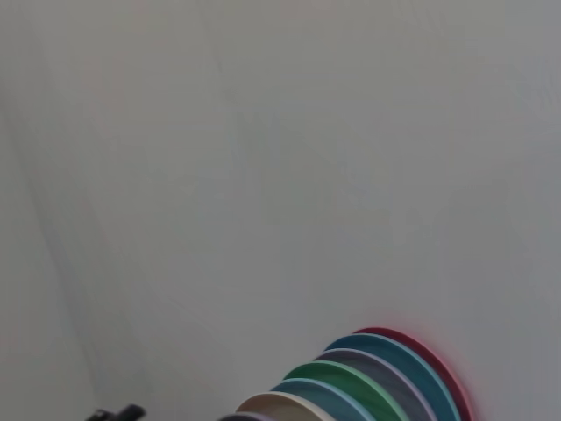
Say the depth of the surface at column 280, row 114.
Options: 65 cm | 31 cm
65 cm
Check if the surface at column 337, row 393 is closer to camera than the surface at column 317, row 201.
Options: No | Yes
Yes
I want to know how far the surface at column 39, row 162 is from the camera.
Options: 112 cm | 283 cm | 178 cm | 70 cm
112 cm
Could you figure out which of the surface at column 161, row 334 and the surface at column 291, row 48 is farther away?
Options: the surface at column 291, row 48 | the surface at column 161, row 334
the surface at column 161, row 334
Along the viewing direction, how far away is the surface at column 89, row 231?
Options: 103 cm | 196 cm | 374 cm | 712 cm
103 cm
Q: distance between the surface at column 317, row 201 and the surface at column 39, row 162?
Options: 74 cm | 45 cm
74 cm
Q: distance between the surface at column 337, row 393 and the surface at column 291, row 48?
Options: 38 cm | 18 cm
38 cm
